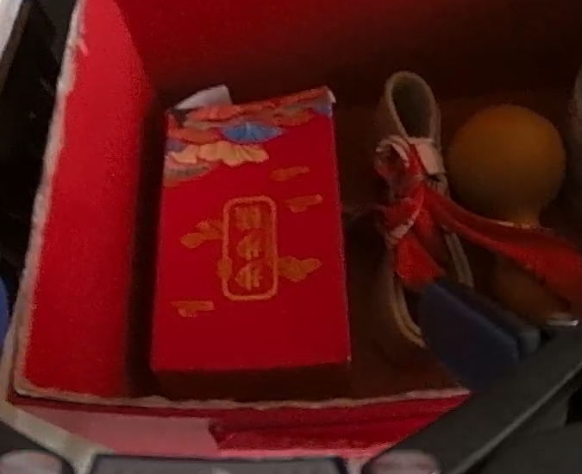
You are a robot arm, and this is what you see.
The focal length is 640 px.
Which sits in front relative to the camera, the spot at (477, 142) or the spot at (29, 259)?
The spot at (29, 259).
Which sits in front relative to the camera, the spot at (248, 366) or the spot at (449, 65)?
The spot at (248, 366).
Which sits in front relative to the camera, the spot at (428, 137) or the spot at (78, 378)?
The spot at (78, 378).
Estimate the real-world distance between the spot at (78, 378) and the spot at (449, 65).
23.4cm.
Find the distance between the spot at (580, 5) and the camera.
28.3cm.
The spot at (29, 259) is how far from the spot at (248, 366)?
10.2cm.
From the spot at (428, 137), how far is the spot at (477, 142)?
2.3cm.
